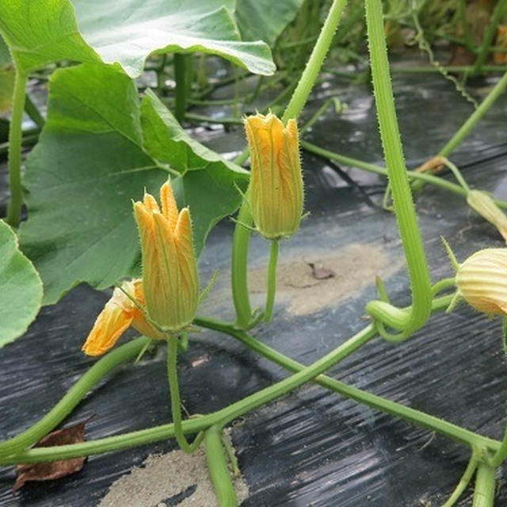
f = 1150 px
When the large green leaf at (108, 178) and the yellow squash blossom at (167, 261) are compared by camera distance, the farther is the large green leaf.
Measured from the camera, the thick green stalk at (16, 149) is 0.947 metres away.
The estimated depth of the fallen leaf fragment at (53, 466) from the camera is 0.761 metres.
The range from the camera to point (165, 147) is 0.859 metres.
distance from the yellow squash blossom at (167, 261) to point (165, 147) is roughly 0.222 metres
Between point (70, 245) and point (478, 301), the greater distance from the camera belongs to point (70, 245).
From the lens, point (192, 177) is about 0.866 metres away.
